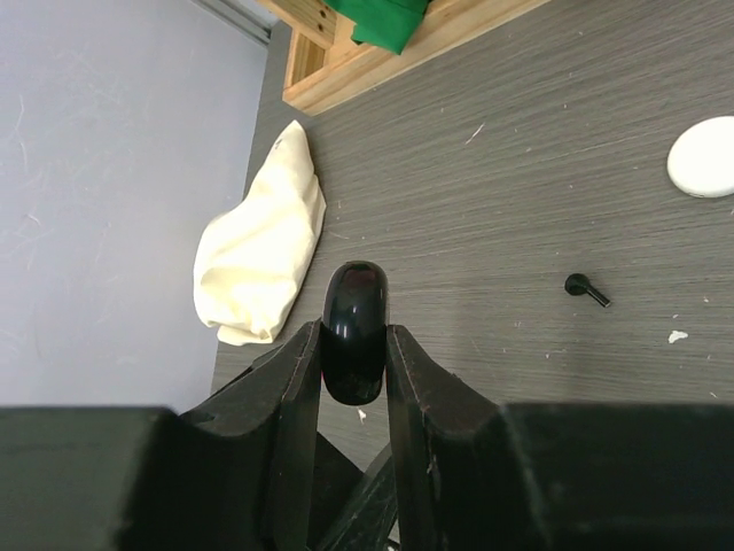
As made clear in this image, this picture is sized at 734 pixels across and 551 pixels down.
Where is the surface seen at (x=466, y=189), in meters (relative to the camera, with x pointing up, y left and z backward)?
(0.084, -0.097, -0.415)

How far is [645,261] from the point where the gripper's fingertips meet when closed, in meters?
0.245

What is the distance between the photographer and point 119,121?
65.8cm

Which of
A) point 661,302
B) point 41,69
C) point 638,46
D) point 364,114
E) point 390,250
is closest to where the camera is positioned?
point 661,302

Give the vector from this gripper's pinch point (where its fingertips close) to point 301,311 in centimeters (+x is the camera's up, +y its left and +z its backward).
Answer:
(-2.0, 7.1, -40.6)

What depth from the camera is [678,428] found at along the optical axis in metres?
0.033

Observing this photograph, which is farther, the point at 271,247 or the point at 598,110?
the point at 271,247

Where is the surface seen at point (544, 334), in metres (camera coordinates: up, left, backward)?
(-0.040, -0.138, -0.337)

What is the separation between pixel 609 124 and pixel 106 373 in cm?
67.6

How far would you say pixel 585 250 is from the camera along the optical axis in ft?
1.076

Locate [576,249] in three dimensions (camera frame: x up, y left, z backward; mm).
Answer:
(23, -160, -333)

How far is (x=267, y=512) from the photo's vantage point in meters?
0.065

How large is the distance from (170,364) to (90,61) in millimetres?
455

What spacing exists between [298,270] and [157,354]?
0.998 feet

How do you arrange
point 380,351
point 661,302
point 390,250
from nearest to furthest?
point 380,351 → point 661,302 → point 390,250

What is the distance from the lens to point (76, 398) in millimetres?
611

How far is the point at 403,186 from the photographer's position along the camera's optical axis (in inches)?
18.64

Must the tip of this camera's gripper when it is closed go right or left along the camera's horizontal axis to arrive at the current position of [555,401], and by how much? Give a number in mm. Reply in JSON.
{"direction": "right", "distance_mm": 142}

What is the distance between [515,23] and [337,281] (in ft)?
1.267

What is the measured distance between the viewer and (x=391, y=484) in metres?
0.165

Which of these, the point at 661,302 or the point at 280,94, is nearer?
the point at 661,302

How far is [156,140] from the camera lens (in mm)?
696

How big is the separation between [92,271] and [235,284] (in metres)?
0.238

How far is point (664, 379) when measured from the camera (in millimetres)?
277

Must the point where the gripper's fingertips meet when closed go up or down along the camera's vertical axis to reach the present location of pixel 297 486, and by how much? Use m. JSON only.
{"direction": "down", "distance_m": 0.024}

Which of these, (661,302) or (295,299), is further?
(295,299)
